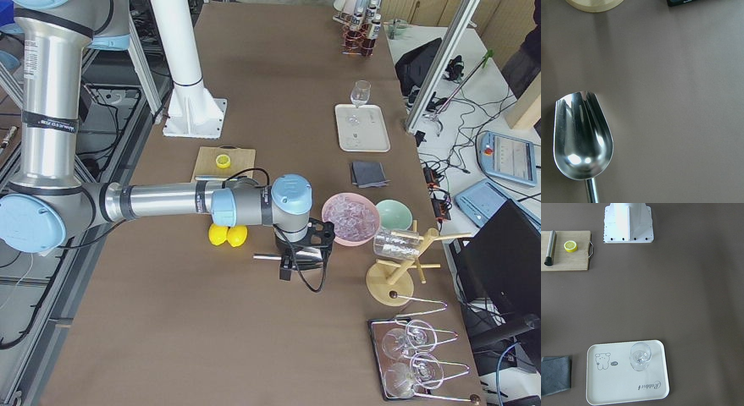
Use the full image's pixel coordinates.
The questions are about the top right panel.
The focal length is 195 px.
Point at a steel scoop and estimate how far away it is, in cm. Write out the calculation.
Pixel: (582, 139)
Opposite edges: (553, 147), (613, 147)
Apparent size = 613 - 553 = 60 px
True size ≈ 9.9 cm
Depth = focal length · true size / apparent size = 195 · 9.9 / 60 = 32.2 cm
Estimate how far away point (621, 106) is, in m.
0.356
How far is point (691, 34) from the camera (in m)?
0.361
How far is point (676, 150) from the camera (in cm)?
35.3
